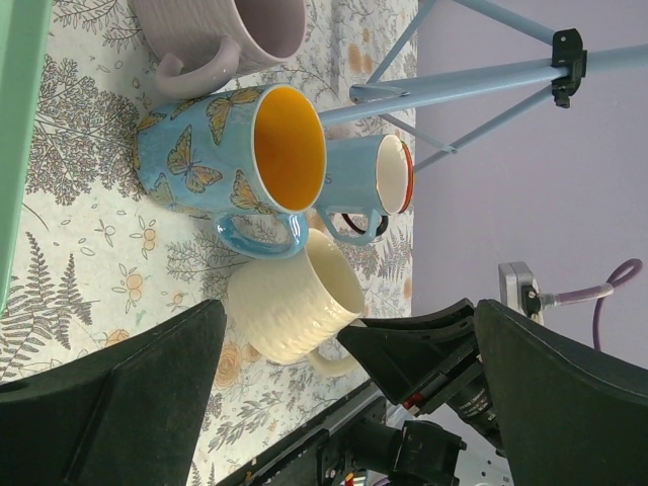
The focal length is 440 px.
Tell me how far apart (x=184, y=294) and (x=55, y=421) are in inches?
12.15

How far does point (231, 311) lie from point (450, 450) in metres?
0.350

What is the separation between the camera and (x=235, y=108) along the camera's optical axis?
0.886 ft

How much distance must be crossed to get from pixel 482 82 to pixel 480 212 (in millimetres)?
435

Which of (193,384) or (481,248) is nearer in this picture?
(193,384)

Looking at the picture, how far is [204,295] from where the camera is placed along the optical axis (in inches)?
15.18

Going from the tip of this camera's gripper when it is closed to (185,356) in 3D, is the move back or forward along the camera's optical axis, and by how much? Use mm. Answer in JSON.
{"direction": "back", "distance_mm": 32}

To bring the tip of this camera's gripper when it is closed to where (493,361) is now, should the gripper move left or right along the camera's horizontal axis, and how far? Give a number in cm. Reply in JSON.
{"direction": "right", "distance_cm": 4.1}

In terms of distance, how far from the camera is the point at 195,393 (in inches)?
4.85

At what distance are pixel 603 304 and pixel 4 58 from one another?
2.713 ft

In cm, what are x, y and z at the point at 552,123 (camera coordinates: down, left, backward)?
(-21.0, -39.9, -72.9)

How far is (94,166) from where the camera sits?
0.300m

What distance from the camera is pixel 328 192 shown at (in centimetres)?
45.4

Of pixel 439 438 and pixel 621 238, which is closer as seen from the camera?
pixel 439 438

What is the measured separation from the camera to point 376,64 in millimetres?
659

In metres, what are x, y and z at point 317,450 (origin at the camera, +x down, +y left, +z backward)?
(0.259, 0.007, -0.542)

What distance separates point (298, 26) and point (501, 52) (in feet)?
1.856

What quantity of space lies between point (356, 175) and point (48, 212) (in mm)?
253

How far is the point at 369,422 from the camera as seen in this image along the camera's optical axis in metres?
0.625

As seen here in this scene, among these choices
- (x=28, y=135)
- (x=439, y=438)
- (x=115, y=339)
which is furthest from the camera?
(x=439, y=438)

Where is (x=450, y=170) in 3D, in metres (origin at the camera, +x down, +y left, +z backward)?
(-0.141, -0.246, -0.832)

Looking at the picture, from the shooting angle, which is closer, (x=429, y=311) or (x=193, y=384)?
(x=193, y=384)

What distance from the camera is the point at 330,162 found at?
444mm

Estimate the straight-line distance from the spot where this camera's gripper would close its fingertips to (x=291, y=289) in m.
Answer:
0.209

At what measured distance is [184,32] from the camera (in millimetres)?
308

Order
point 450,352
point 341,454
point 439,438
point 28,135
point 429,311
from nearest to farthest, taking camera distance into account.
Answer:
point 28,135 < point 450,352 < point 439,438 < point 341,454 < point 429,311

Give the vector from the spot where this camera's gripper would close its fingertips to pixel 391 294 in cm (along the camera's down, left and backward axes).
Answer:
(6.8, -10.7, -59.3)
